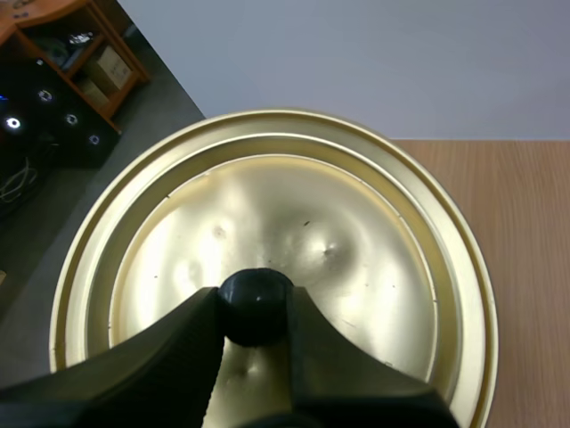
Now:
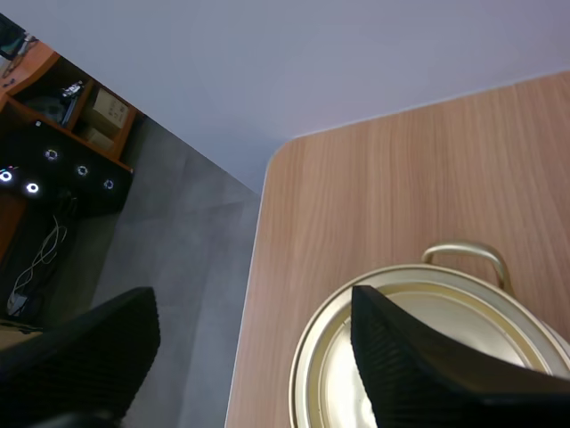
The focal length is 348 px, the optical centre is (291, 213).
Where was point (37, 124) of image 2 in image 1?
[39, 62]
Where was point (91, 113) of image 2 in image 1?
[93, 67]
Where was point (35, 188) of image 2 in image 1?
[16, 124]
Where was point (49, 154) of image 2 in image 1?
[43, 95]
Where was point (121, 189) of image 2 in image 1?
[105, 147]
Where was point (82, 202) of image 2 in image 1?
[61, 151]
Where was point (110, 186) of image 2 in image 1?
[95, 142]
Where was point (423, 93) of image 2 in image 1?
[405, 130]
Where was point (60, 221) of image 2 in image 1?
[31, 163]
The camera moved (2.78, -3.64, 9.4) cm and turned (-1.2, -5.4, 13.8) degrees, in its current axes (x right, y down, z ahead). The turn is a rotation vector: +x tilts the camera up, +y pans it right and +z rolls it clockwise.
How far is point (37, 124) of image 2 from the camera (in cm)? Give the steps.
In image 1: (39, 62)
Lens distortion: small
Without the rotation = (39, 62) rotated by (1.2, 5.4, -13.8) degrees = (57, 121)
Disparity in x = 57 - 37 = 20 px
Pixels from centre = 57 - 291 = -234 px
Depth = (focal length * move right - pixels from centre * move ahead) / disparity = (348 * 2.78 - (-234) * 9.4) / 20 = (967.44 - (-2199.6)) / 20 = 3167.04 / 20 = 158.4 cm
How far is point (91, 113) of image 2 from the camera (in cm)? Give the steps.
In image 1: (93, 67)
Lens distortion: small
Without the rotation = (93, 67) rotated by (1.2, 5.4, -13.8) degrees = (105, 112)
Disparity in x = 105 - 91 = 14 px
Pixels from centre = 105 - 291 = -186 px
Depth = (focal length * move right - pixels from centre * move ahead) / disparity = (348 * 2.78 - (-186) * 9.4) / 14 = (967.44 - (-1748.4)) / 14 = 2715.84 / 14 = 194.0 cm
